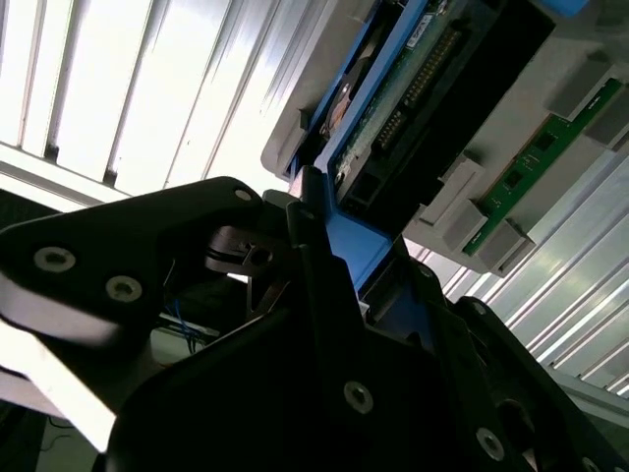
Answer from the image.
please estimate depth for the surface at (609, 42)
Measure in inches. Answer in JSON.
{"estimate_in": 9.1}

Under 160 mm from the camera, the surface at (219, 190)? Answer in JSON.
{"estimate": true}

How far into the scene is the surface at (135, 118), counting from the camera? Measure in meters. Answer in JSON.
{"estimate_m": 0.253}

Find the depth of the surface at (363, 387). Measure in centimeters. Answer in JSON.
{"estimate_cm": 6.6}

